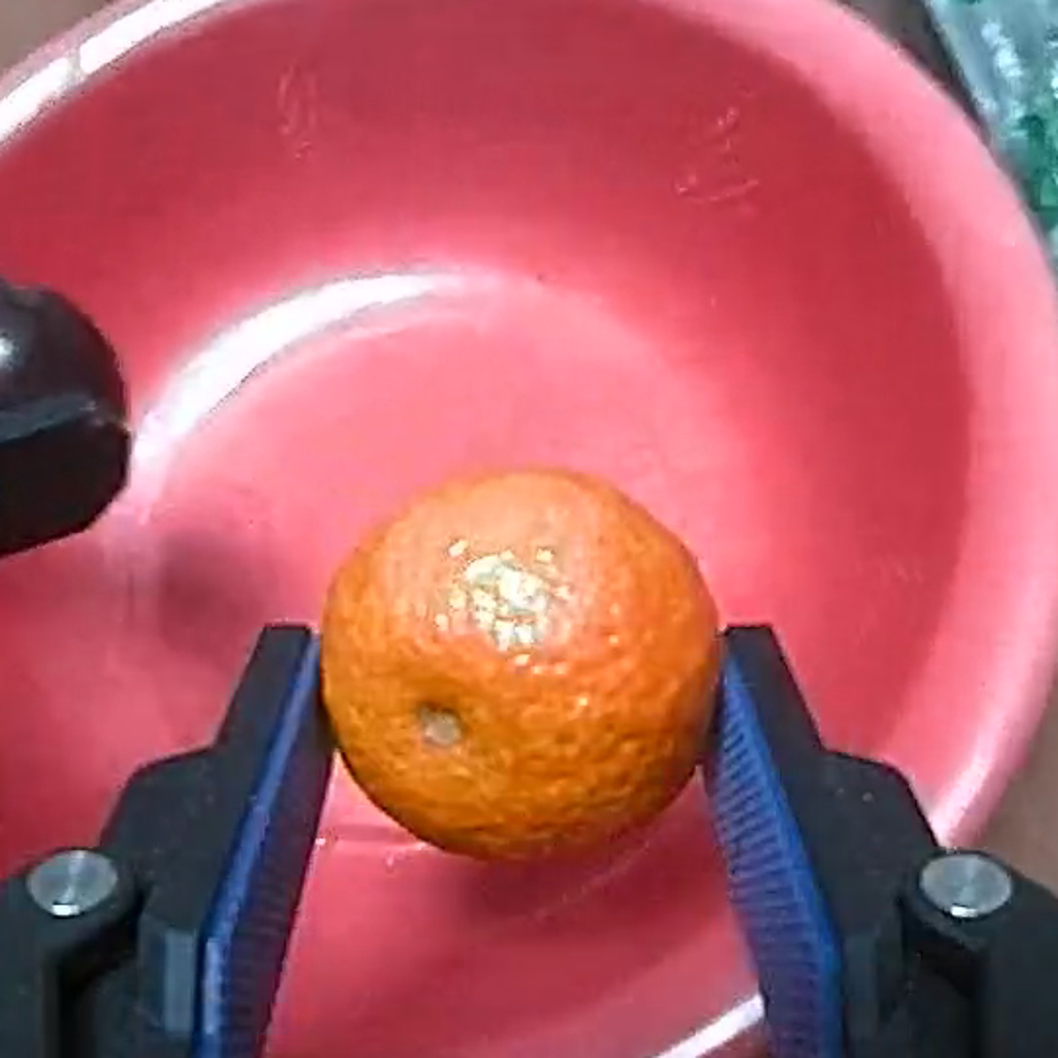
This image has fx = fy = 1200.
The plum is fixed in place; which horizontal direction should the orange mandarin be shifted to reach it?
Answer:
left
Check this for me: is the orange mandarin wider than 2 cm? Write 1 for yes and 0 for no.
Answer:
1
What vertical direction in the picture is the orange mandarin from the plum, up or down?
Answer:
down
